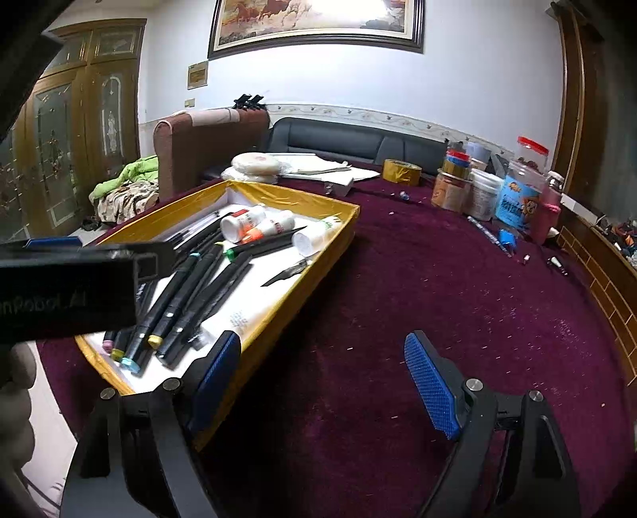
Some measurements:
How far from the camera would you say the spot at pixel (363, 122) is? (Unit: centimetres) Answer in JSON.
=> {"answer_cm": 155.0}
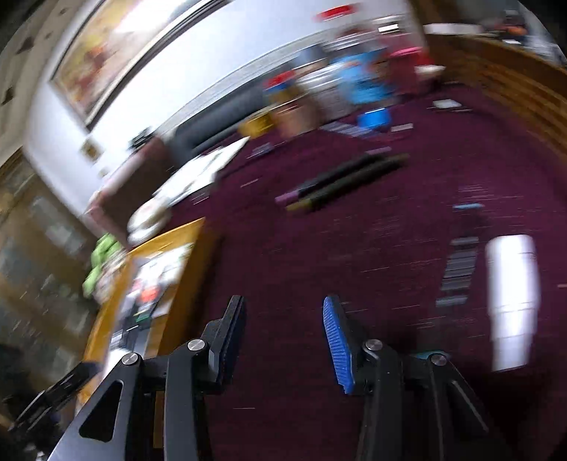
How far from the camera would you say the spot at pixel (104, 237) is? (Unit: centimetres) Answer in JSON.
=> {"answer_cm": 184.6}
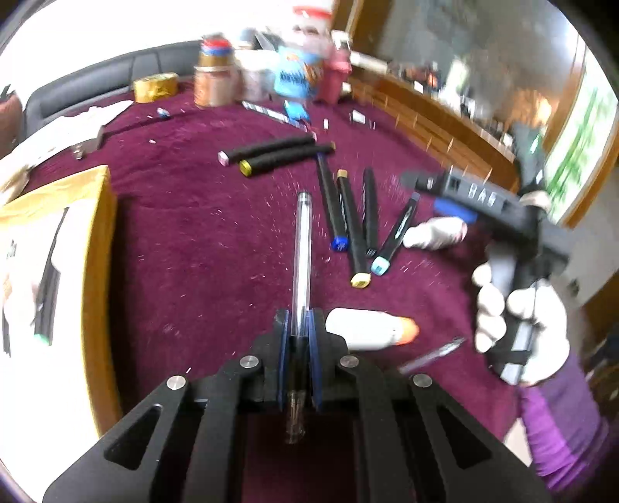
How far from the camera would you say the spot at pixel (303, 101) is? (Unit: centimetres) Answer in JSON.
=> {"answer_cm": 42.6}
